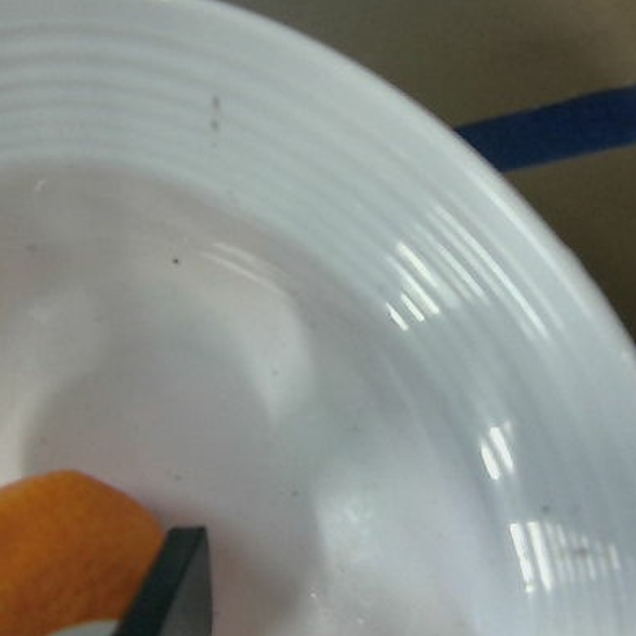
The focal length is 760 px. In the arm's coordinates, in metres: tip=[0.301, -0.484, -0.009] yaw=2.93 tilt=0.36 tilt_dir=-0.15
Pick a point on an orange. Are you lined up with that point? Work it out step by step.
Orange: at (51, 553)
Spot straight below the gripper: (419, 545)
Offset right in the picture ~ -0.056 m
Offset up in the picture ~ 0.012 m
Picture right, in the arm's axes = (cos(yaw), sin(yaw)) = (cos(2.93), sin(2.93)) = (-0.978, 0.210)
Picture up, in the arm's axes = (-sin(yaw), cos(yaw)) = (-0.210, -0.978)
Move = offset right * picture right + offset up * picture up = -0.056 * (-0.978, 0.210) + 0.012 * (-0.210, -0.978) = (0.052, -0.023) m
Target = tip + move = (0.301, -0.484) + (0.052, -0.023) = (0.353, -0.507) m
Length of the move = sqrt(0.052**2 + (-0.023)**2) = 0.057 m
Lined up (within 0.02 m)? 0.057 >= 0.02, so no
